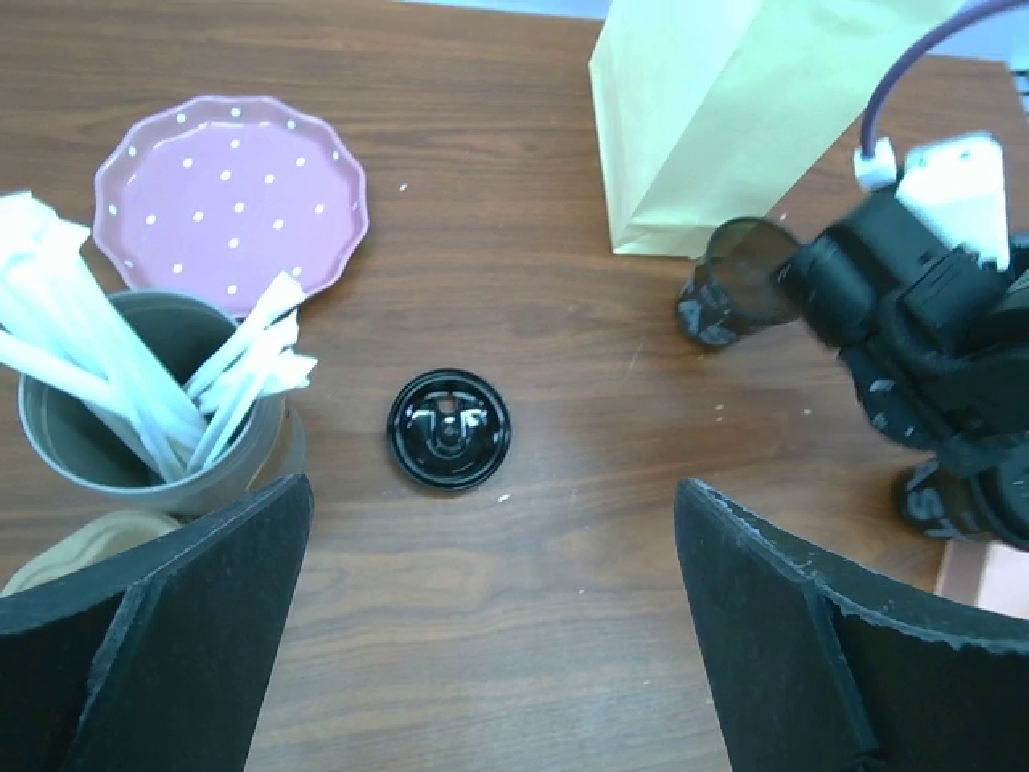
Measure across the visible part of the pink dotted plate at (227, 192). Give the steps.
Physical span ≈ 19.3 cm
Edge pixels: (97, 206), (365, 206)
Apparent span = 365 − 97 = 268 px
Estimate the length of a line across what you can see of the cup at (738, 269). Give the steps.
Physical span ≈ 9.3 cm
Edge pixels: (737, 340), (740, 218)
Apparent span = √((740 − 737)² + (340 − 218)²) = 122 px
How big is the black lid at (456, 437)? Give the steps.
Physical span ≈ 8.7 cm
Edge pixels: (405, 386), (491, 472)
Apparent span = √((491 − 405)² + (472 − 386)²) = 122 px
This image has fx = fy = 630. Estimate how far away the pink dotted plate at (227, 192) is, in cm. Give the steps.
Distance = focal length × physical span ÷ apparent span = 630 × 19.3 ÷ 268 = 45.4 cm
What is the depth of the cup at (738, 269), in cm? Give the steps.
Distance = focal length × physical span ÷ apparent span = 630 × 9.3 ÷ 122 = 48.0 cm
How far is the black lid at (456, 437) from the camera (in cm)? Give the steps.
Distance = focal length × physical span ÷ apparent span = 630 × 8.7 ÷ 122 = 44.9 cm
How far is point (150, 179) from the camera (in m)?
0.481
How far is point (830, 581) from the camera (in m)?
0.087
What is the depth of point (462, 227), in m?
0.531
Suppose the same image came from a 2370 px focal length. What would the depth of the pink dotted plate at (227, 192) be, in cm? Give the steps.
Distance = focal length × physical span ÷ apparent span = 2370 × 19.3 ÷ 268 = 170.7 cm
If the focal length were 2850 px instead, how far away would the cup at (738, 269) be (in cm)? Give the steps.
Distance = focal length × physical span ÷ apparent span = 2850 × 9.3 ÷ 122 = 217.3 cm
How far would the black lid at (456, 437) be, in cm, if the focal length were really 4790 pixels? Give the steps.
Distance = focal length × physical span ÷ apparent span = 4790 × 8.7 ÷ 122 = 341.6 cm
